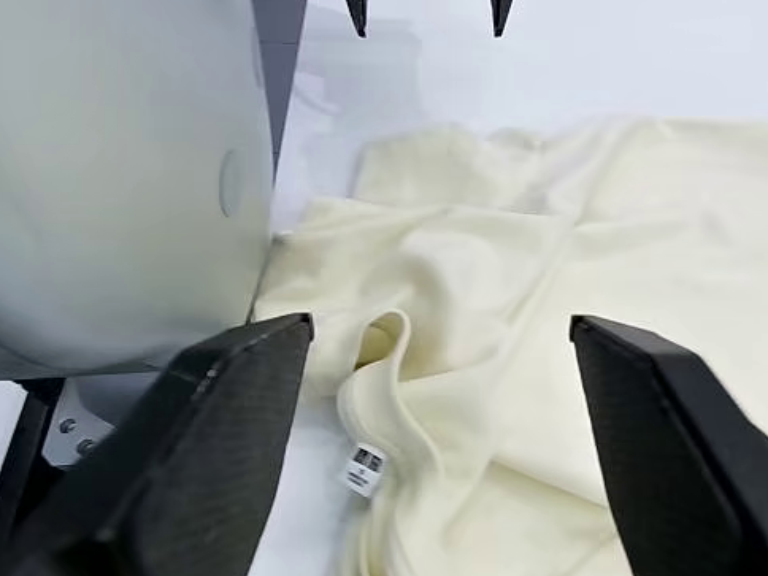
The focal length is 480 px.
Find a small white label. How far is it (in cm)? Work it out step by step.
Position in the image: (364, 470)
Endpoints: (354, 490), (376, 448)
Size in pixels = √((376 - 354)² + (490 - 448)²) = 47 px
Physical size ≈ 1.8 cm
Depth = focal length · physical size / size in pixels = 480 · 1.8 / 47 = 18.4 cm
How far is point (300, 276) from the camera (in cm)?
23.4
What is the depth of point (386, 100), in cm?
32.3
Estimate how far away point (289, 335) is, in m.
0.095
